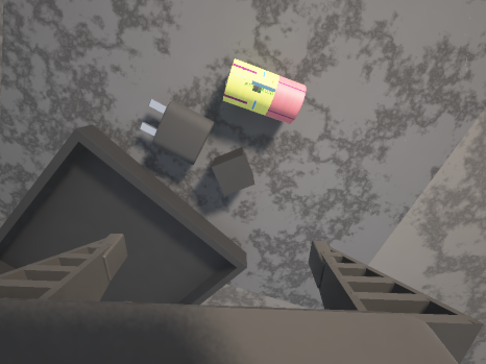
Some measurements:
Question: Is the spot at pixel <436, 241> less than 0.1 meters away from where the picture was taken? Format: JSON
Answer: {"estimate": false}

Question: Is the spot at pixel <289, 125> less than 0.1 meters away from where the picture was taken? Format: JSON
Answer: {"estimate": false}

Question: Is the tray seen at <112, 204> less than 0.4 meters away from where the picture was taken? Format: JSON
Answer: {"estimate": true}

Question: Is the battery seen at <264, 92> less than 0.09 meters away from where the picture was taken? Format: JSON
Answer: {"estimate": false}

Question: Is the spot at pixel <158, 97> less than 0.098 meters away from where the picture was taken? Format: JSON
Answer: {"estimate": false}

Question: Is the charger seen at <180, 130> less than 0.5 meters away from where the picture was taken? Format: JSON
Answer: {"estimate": true}

